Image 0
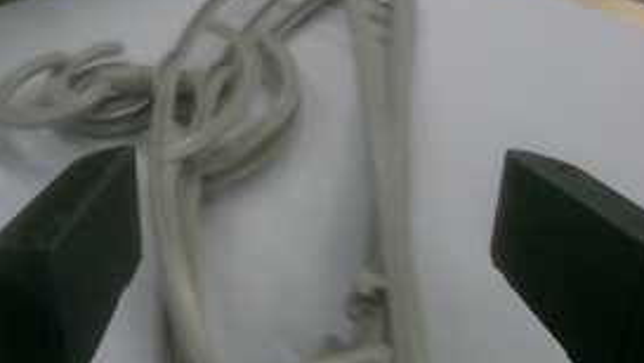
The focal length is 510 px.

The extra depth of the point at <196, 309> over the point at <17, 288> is 12cm.
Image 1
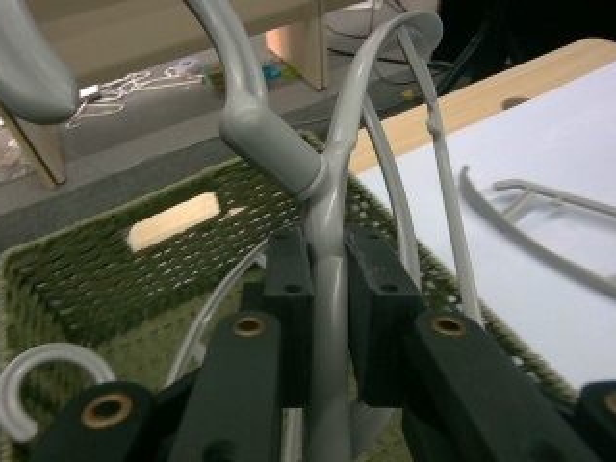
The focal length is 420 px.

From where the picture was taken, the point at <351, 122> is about 13cm away.
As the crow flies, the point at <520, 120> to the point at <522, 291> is 26cm.
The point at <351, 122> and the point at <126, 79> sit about 230cm from each other.
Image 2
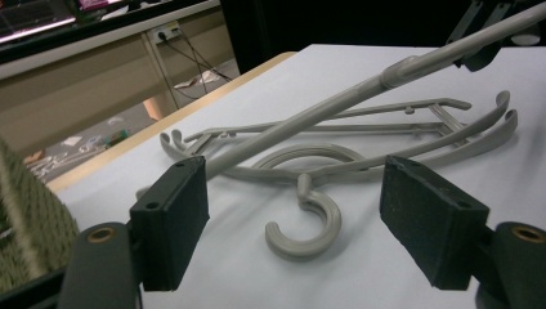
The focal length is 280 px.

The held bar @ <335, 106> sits 20cm from the camera.
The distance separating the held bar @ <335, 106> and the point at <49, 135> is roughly 165cm.
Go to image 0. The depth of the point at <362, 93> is 29cm.
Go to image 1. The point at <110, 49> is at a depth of 137cm.
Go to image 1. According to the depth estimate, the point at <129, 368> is 34cm from the camera.
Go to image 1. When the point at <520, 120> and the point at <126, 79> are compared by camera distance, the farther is the point at <126, 79>.
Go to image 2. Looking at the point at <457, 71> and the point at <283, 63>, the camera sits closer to the point at <457, 71>.
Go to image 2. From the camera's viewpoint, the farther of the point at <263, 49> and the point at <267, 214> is the point at <263, 49>.
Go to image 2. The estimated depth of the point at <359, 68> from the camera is 51cm.
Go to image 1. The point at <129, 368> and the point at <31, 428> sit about 13cm from each other.
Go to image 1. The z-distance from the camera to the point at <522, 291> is 37cm.
